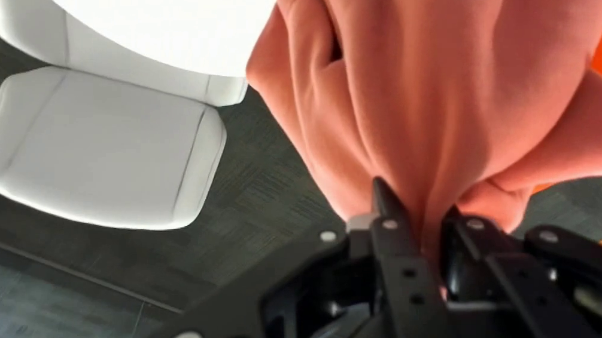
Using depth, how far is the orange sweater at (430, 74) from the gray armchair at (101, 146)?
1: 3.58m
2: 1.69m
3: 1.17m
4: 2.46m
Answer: 3
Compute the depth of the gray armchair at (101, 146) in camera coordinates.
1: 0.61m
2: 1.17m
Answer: 2
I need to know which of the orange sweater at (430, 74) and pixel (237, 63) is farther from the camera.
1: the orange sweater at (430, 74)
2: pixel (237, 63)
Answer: 2
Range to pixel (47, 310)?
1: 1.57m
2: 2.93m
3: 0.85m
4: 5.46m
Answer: 2
